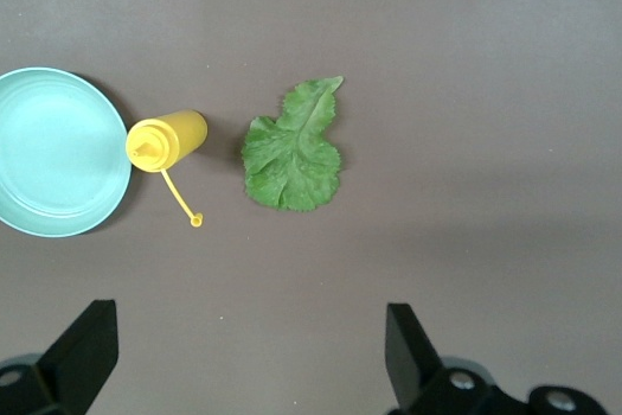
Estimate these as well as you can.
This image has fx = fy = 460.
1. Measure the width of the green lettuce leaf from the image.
10.1 centimetres
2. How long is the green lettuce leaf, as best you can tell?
14.3 centimetres
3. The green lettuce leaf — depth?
53.2 centimetres
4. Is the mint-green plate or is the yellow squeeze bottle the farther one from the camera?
the mint-green plate
